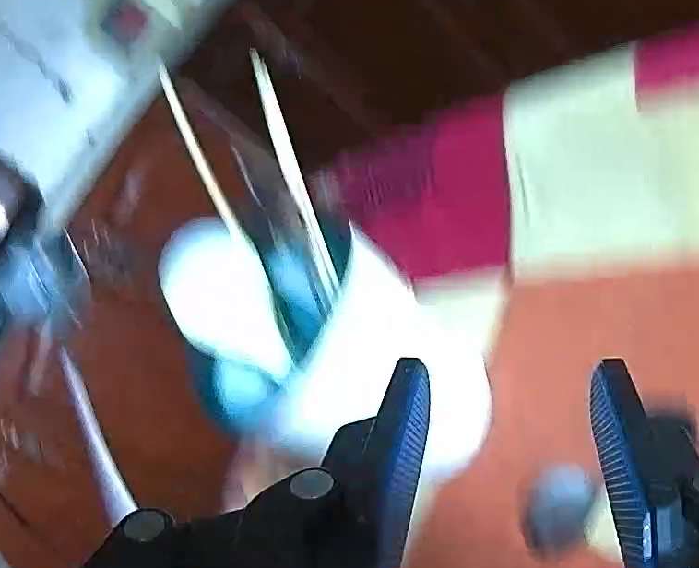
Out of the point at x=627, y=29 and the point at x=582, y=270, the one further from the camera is the point at x=627, y=29.
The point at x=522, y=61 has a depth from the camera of 77.5 centimetres.
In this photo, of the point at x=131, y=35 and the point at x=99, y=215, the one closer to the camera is the point at x=99, y=215.
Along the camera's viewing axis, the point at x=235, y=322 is 28.9 centimetres out.
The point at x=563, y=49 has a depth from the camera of 71.5 centimetres.
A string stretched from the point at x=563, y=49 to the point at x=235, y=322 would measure 65.6 centimetres.
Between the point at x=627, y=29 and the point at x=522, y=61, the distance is 17.8 centimetres.
